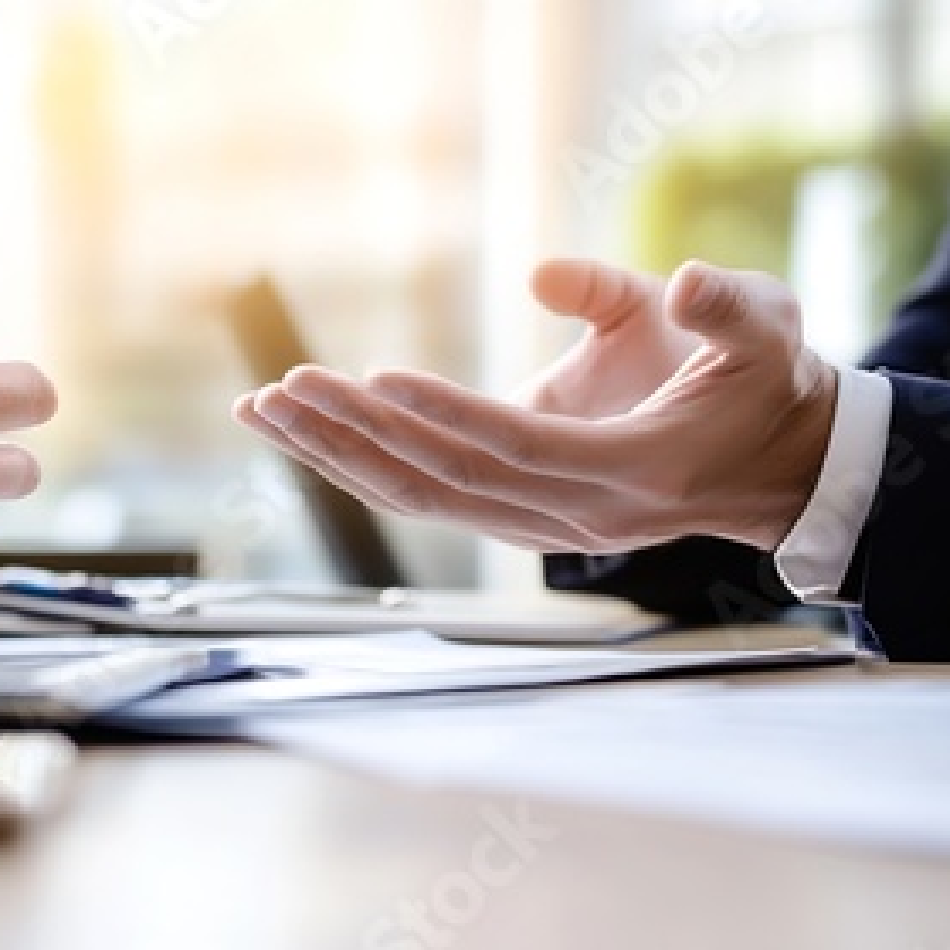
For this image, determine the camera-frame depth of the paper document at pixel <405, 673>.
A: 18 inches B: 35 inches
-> B: 35 inches
